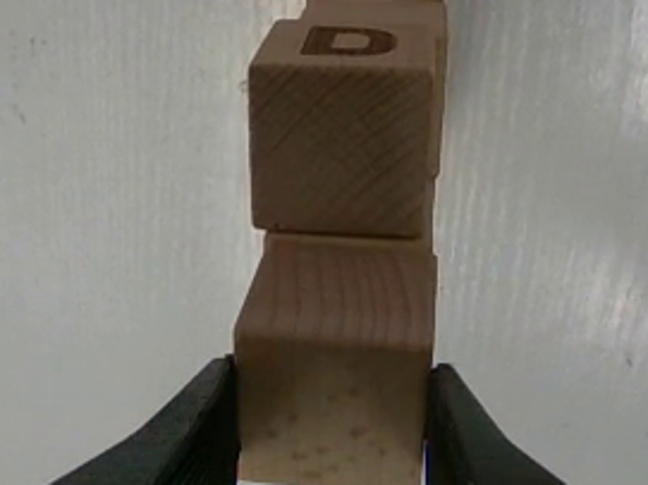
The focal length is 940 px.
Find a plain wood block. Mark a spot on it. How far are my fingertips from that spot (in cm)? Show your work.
Where the fingertips would meet: pixel (332, 375), depth: about 14.9 cm
Plain wood block: pixel (343, 91), depth: about 15.2 cm
Ahead = object depth - fingertip depth = 15.2 - 14.9 = 0.3 cm
Right of the fingertips: about 0.2 cm
Down from the fingertips: about -4.6 cm
Straight-line distance = sqrt(ahead^2 + right^2 + down^2) = sqrt(0.3^2 + 0.2^2 + (-4.6)^2) = 4.6 cm
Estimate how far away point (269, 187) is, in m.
0.16
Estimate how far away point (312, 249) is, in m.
0.16
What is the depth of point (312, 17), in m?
0.18
